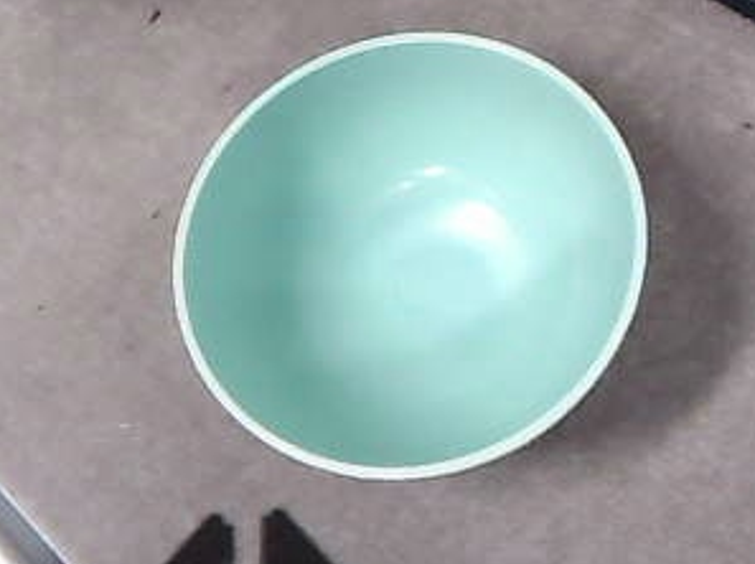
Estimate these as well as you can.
Looking at the picture, what's the actual width of the bowl at (410, 268)? [centimeters] Round it.
=> My estimate is 13 cm.
At what distance from the camera does the bowl at (410, 268) appear? [centimeters] Round it.
=> 34 cm or so.
